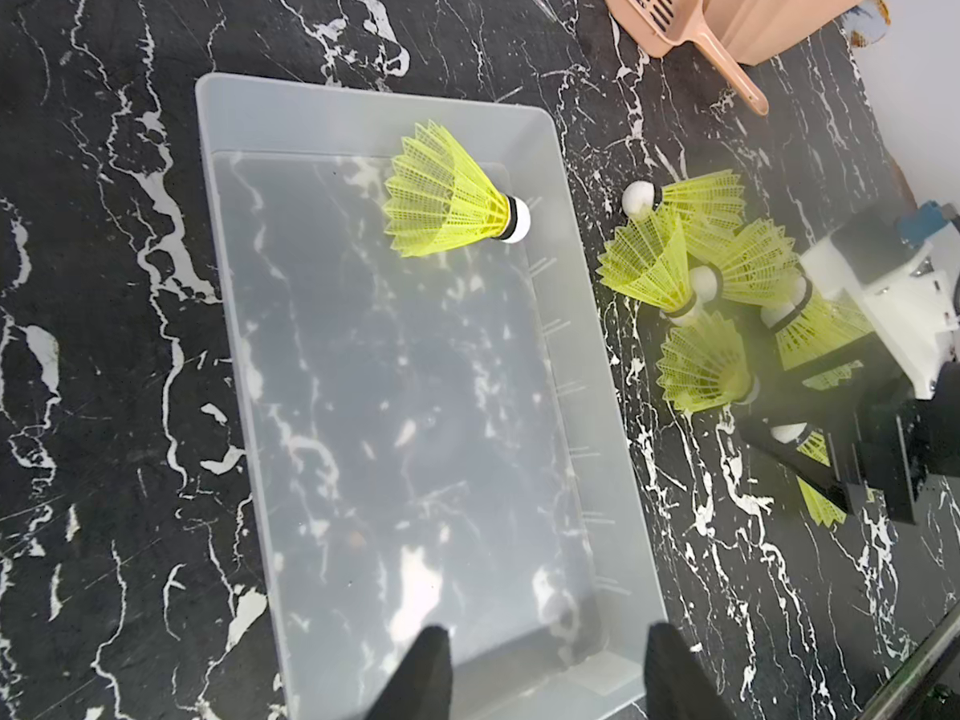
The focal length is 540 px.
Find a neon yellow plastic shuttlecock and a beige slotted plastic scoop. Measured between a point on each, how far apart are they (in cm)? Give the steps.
Neon yellow plastic shuttlecock: at (443, 207), depth ≈ 27.1 cm
Beige slotted plastic scoop: at (657, 16), depth ≈ 45.8 cm
Offset across the image ≈ 24.5 cm
Depth offset = 45.8 − 27.1 = 18.7 cm
Total distance = √(offset across the image² + depth offset²) = √(24.5² + 18.7²) = 30.8 cm
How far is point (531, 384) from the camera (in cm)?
32.2
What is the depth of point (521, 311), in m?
0.329
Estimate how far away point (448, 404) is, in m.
0.294
